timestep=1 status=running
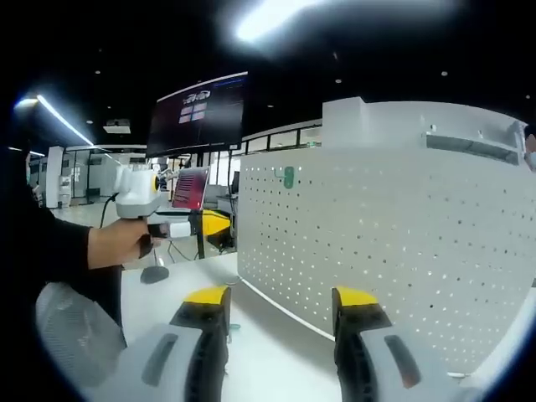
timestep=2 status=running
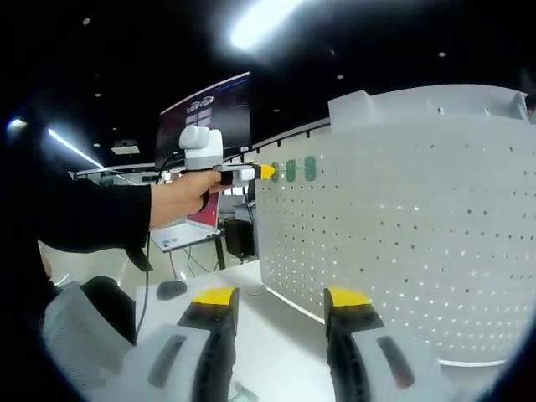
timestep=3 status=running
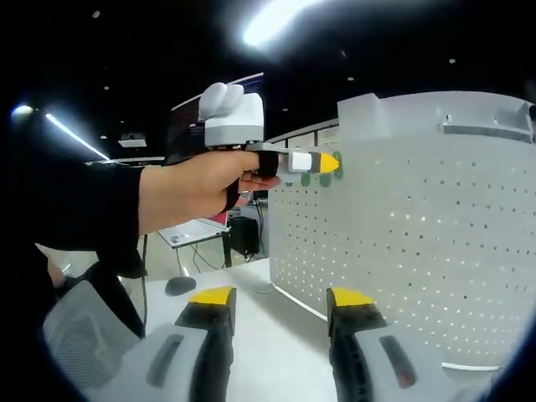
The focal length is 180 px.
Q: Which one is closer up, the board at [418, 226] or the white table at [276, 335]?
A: the board
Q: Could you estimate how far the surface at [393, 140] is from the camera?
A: approx. 207 mm
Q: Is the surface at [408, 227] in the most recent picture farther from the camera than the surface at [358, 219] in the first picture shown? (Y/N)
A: N
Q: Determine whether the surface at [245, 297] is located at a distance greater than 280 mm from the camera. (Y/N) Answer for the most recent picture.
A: Y
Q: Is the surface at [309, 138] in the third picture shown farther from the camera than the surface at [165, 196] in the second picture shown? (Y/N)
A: Y
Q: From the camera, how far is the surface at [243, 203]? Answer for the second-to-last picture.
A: approx. 3034 mm
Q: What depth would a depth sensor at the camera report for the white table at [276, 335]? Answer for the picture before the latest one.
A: approx. 284 mm
